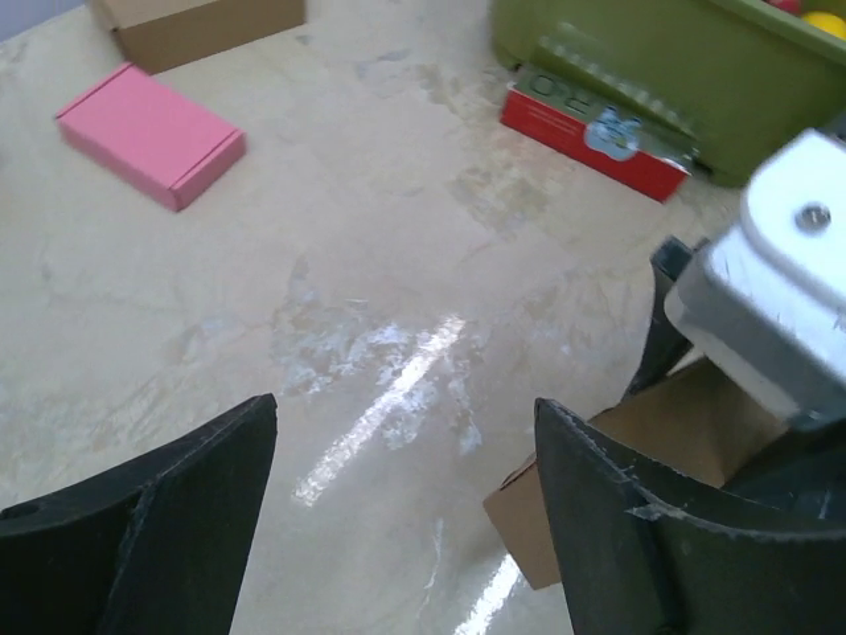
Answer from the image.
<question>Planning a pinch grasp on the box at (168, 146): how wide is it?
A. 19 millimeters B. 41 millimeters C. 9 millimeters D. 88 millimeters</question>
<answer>D. 88 millimeters</answer>
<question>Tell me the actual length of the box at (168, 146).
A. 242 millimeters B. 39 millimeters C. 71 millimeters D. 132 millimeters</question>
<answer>D. 132 millimeters</answer>
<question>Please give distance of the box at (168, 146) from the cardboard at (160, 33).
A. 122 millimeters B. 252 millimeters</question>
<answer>A. 122 millimeters</answer>
